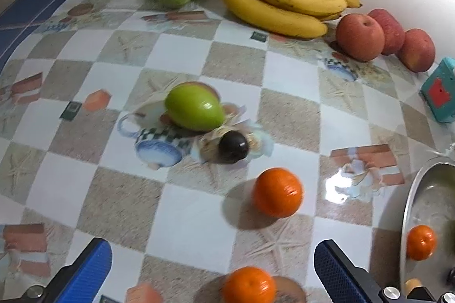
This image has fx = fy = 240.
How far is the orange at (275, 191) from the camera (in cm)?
18.4
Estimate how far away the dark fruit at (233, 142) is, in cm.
20.2
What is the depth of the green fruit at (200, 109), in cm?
20.9
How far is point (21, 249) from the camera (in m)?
0.170
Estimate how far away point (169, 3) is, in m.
0.289
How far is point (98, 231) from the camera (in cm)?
18.4
